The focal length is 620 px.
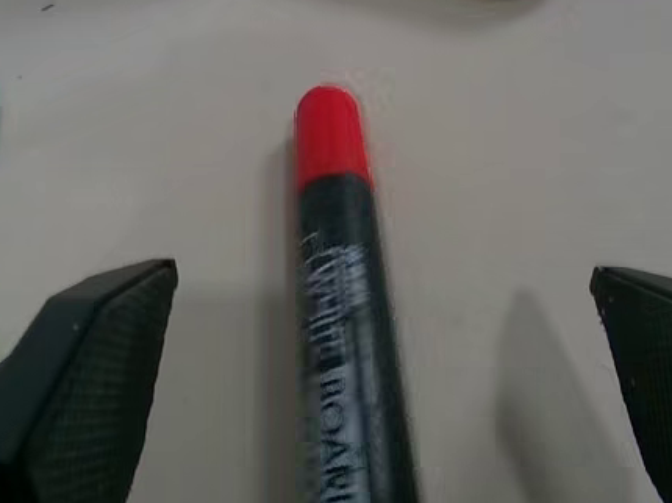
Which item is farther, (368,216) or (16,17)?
(16,17)

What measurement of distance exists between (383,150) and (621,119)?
0.06 metres

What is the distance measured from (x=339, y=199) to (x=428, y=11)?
0.263 ft

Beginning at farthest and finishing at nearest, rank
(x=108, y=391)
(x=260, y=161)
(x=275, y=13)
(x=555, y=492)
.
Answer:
(x=275, y=13) → (x=260, y=161) → (x=555, y=492) → (x=108, y=391)

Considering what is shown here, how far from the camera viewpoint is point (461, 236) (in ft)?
0.44

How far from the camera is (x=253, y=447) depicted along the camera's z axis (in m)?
0.11

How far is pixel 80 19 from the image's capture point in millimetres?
196

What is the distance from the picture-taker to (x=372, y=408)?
0.10 meters

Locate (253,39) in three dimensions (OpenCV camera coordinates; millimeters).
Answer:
(-24, -62, 178)

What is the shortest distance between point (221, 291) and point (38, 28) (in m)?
0.12

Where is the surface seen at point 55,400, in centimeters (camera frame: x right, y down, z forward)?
(-2.8, 1.5, 6.3)

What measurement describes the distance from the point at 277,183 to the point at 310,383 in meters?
0.06

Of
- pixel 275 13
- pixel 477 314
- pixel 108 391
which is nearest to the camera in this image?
pixel 108 391

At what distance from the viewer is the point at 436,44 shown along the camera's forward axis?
16.6 centimetres

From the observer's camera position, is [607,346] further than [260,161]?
No

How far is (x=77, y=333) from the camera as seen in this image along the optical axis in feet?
0.23

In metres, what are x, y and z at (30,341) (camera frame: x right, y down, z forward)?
(-0.034, 0.010, 0.069)

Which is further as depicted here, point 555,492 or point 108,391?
point 555,492

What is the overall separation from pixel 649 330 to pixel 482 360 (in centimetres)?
3.8

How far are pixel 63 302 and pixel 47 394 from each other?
0.02 m

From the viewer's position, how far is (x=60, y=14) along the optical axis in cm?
19.9

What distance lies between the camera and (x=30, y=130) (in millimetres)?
171

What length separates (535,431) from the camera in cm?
10.9
